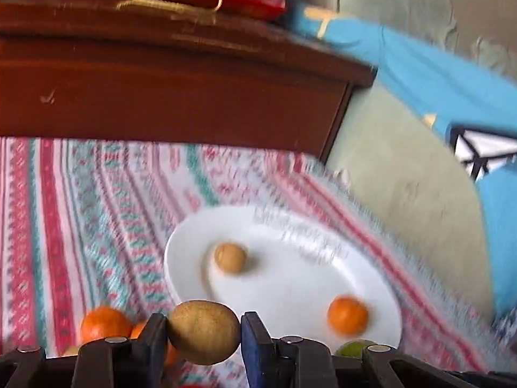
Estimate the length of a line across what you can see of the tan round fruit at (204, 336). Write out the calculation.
Real size ≈ 2.5 cm
Endpoints: (200, 300), (209, 365)
Apparent size = sqrt((209 - 200)^2 + (365 - 300)^2) = 66 px
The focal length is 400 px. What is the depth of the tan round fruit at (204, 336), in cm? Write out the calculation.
Distance from the camera = focal length * real size / apparent size = 400 * 2.5 / 66 = 15.2 cm
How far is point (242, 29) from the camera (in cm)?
39.8
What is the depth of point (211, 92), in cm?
43.2
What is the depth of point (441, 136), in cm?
39.2
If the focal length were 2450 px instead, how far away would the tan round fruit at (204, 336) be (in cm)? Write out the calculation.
Distance from the camera = focal length * real size / apparent size = 2450 * 2.5 / 66 = 92.8 cm
